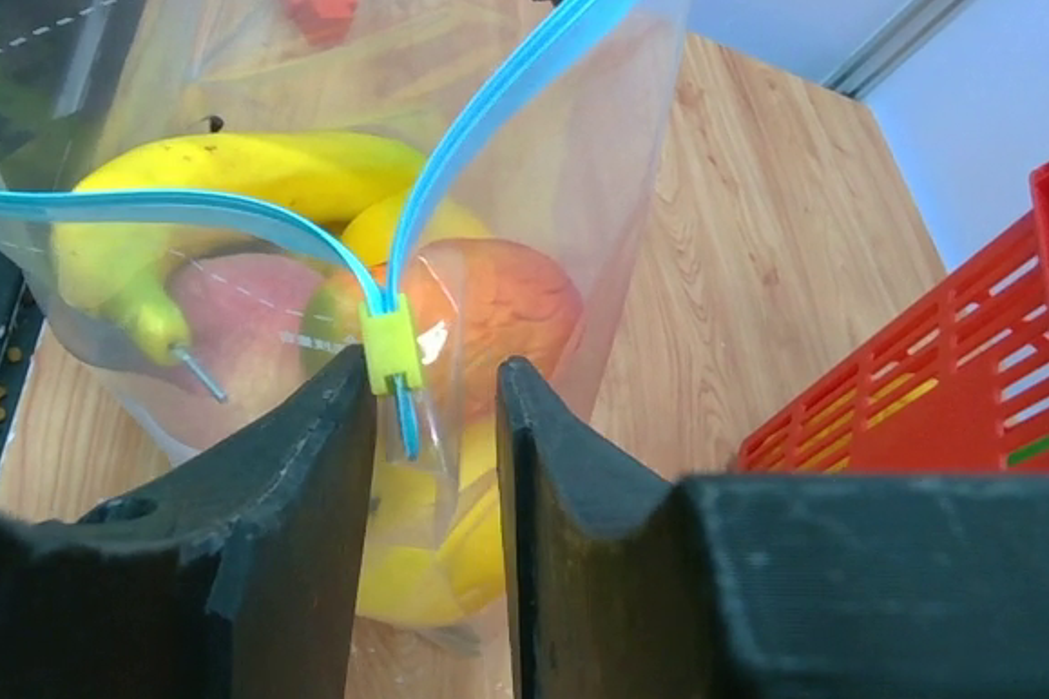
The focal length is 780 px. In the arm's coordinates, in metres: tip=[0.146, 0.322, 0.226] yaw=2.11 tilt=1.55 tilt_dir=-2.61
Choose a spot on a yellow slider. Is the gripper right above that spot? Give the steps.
Yellow slider: at (390, 344)
Where the gripper would land: (209, 626)
Gap right in the image ≈ -0.015 m (measured parallel to the ground, though from here the point appears right of the landing spot)
Gap up in the image ≈ -0.007 m (measured parallel to the ground, though from here the point appears above the landing spot)
Image right, in the arm's axes = (cos(yaw), sin(yaw)) = (cos(2.11), sin(2.11)) = (-0.513, 0.858)
Image up, in the arm's axes = (-sin(yaw), cos(yaw)) = (-0.858, -0.513)
Move = gap right * image right + gap up * image up = -0.015 * (-0.513, 0.858) + (-0.007) * (-0.858, -0.513) = (0.014, -0.009) m
New position = tip + move = (0.146, 0.322) + (0.014, -0.009) = (0.160, 0.313) m
Distance to move = sqrt(0.014^2 + (-0.009)^2) = 0.017 m
Lined up (within 0.02 m)? 0.017 < 0.02, so yes
